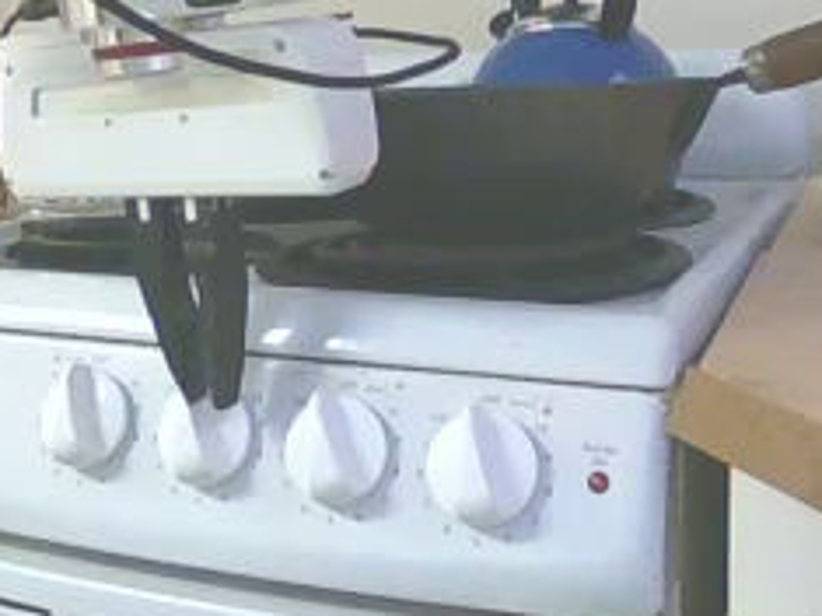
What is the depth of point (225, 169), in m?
0.60
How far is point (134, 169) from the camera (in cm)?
62.8
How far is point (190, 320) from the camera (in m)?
0.63
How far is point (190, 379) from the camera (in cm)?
64.1
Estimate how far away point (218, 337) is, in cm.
63.2
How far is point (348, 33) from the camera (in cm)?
58.2
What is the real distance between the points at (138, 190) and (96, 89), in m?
0.05
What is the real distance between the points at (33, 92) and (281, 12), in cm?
14.9
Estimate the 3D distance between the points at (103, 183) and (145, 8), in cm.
9.9
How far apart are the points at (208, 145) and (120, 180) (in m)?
0.06
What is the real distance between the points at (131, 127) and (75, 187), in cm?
4.9
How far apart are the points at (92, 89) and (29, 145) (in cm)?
5.0
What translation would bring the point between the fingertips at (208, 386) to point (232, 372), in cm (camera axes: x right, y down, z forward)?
1.1, -0.7, -0.2
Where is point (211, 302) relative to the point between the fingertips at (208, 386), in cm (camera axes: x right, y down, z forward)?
0.2, -4.2, -2.3
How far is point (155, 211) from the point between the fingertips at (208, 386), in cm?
8.6
